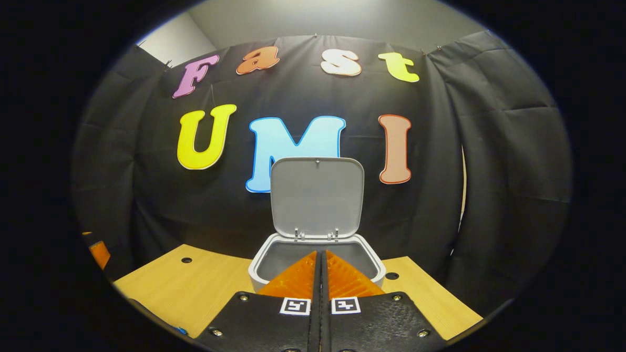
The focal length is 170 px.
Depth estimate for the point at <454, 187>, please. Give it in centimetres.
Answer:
Roughly 50.6 centimetres from the viewpoint.
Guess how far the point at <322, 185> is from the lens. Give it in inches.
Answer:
Looks like 12.7 inches.
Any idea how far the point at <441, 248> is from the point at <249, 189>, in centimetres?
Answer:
85.2 centimetres
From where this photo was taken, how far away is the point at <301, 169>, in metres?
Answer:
0.316 metres.
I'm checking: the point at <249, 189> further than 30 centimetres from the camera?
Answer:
Yes.
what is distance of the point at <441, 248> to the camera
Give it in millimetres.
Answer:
It's 516 millimetres away.
